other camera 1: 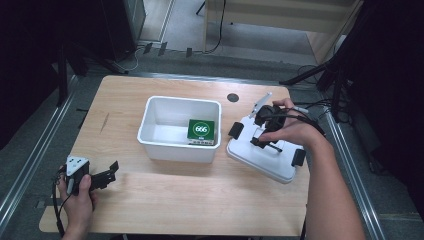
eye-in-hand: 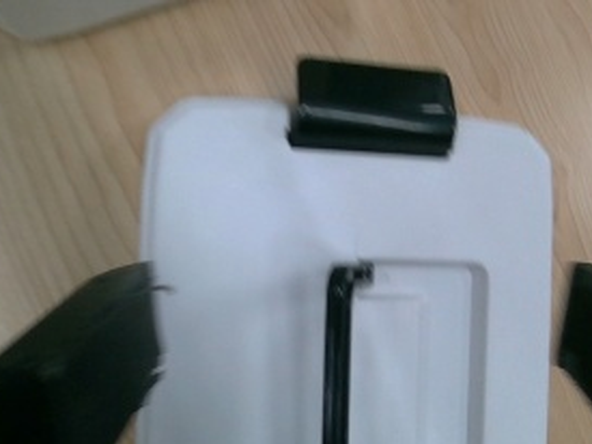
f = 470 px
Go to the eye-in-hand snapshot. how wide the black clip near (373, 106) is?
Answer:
3.4cm
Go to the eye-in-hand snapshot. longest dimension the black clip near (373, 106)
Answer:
6.4cm
